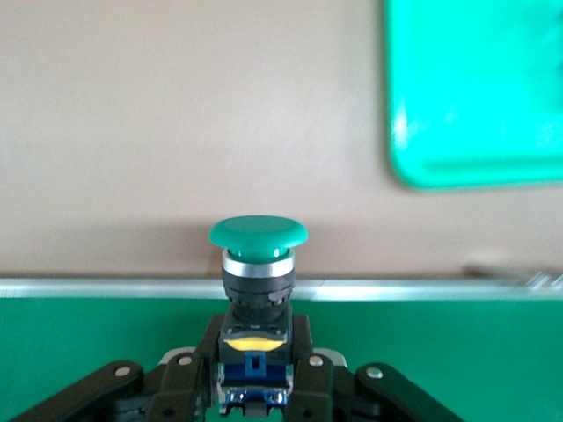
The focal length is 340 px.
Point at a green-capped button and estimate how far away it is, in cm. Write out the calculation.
Pixel: (255, 239)
Opposite edges: (210, 239), (306, 239)
Span in the image = 306 - 210 = 96 px
Real span ≈ 3.7 cm
Depth = focal length · real span / span in the image = 340 · 3.7 / 96 = 13.1 cm
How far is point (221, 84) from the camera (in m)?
0.253
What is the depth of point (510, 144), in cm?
25.9
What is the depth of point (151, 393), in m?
0.107
